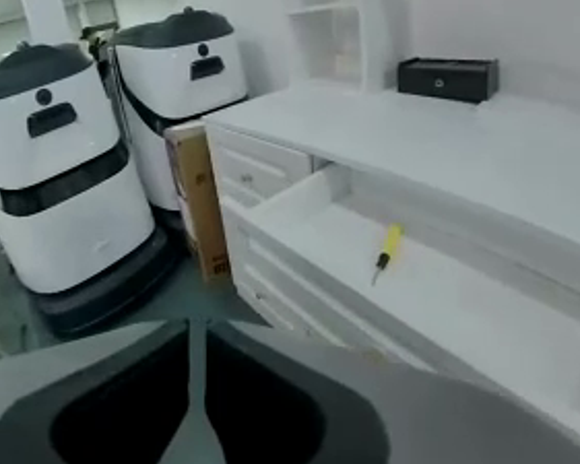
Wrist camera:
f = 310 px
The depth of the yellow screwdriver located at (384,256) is 496 mm.
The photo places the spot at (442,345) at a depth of 280 mm.
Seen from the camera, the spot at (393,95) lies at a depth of 778 mm.
